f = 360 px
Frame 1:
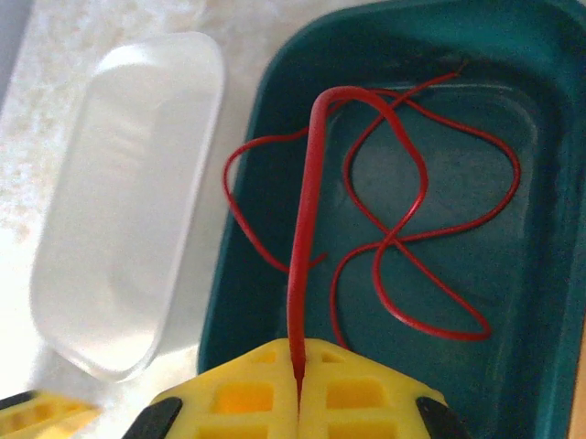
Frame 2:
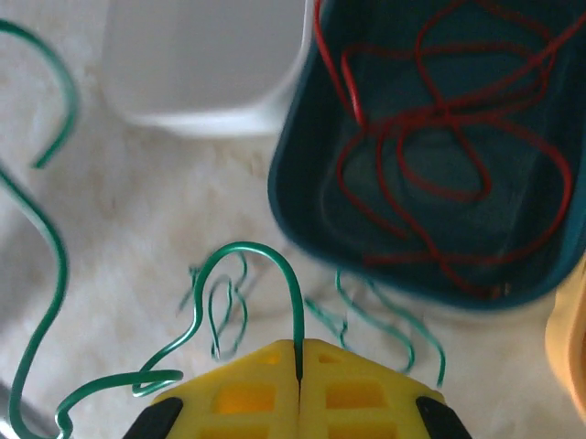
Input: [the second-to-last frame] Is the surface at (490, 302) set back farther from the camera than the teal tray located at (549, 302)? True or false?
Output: true
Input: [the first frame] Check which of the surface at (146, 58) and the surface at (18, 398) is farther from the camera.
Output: the surface at (146, 58)
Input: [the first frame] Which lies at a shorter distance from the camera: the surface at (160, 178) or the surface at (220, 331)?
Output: the surface at (220, 331)
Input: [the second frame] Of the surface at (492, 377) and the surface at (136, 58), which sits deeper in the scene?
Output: the surface at (136, 58)
